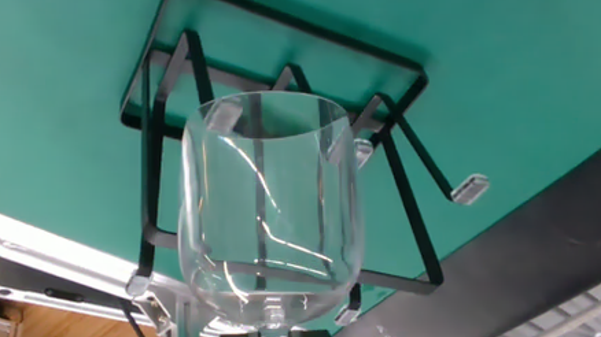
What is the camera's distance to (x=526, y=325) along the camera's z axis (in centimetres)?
76.9

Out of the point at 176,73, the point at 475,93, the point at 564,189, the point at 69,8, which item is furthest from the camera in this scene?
the point at 564,189

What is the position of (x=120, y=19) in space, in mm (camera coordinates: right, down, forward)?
(-117, -97, 402)

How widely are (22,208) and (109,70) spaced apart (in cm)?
16.8

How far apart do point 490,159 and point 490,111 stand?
0.06 meters

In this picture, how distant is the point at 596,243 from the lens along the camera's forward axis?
0.64m

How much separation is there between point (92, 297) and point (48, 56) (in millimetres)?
358

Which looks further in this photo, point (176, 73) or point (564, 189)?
point (564, 189)

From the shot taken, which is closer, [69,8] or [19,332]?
[69,8]

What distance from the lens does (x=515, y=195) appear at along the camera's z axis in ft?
1.99

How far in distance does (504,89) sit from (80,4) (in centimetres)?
32.2

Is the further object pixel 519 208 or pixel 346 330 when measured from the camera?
pixel 346 330

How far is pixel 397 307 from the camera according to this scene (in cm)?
73.2

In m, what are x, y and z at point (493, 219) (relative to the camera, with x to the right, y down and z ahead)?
(0.194, 0.052, 0.631)

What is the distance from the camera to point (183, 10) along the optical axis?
40.1cm

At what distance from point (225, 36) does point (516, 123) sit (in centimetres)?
26.2

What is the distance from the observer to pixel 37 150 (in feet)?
1.55

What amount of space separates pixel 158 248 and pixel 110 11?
264 mm

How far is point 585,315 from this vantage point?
76.9cm

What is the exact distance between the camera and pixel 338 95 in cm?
47.4

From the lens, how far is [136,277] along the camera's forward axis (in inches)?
15.05

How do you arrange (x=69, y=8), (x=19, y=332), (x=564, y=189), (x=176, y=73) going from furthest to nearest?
(x=19, y=332) > (x=564, y=189) > (x=176, y=73) > (x=69, y=8)

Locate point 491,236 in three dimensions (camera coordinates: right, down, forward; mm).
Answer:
(198, 70, 648)
